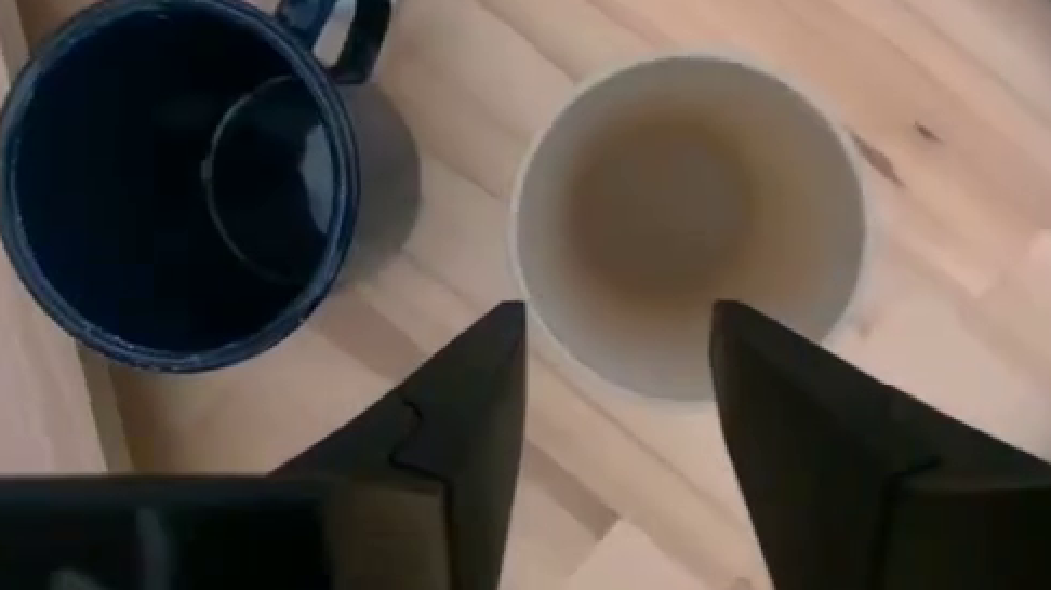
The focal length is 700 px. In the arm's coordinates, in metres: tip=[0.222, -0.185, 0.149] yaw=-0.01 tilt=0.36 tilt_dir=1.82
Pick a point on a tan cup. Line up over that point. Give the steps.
Tan cup: pixel (688, 225)
Where the gripper would land: (632, 250)
Error right in the picture: about 0.021 m
Error up in the picture: about 0.010 m
Picture right, in the arm's axes = (cos(yaw), sin(yaw)) = (cos(-0.01), sin(-0.01)) = (1.000, -0.010)
Picture up, in the arm's axes = (-sin(yaw), cos(yaw)) = (0.010, 1.000)
Move = error right * picture right + error up * picture up = 0.021 * (1.000, -0.010) + 0.010 * (0.010, 1.000) = (0.021, 0.010) m
Target = tip + move = (0.222, -0.185) + (0.021, 0.010) = (0.243, -0.175) m
Distance to move = sqrt(0.021^2 + 0.010^2) = 0.023 m
Lined up to begin with (within 0.02 m)? 0.023 >= 0.02, so no
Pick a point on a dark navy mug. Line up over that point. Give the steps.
Dark navy mug: pixel (180, 182)
Where the gripper would land: (632, 250)
Error right in the picture: about -0.163 m
Error up in the picture: about 0.024 m
Picture right, in the arm's axes = (cos(yaw), sin(yaw)) = (cos(-0.01), sin(-0.01)) = (1.000, -0.010)
Picture up, in the arm's axes = (-sin(yaw), cos(yaw)) = (0.010, 1.000)
Move = error right * picture right + error up * picture up = -0.163 * (1.000, -0.010) + 0.024 * (0.010, 1.000) = (-0.163, 0.026) m
Target = tip + move = (0.222, -0.185) + (-0.163, 0.026) = (0.059, -0.159) m
Distance to move = sqrt((-0.163)^2 + 0.026^2) = 0.165 m
Lined up to begin with (within 0.02 m)? 0.165 >= 0.02, so no
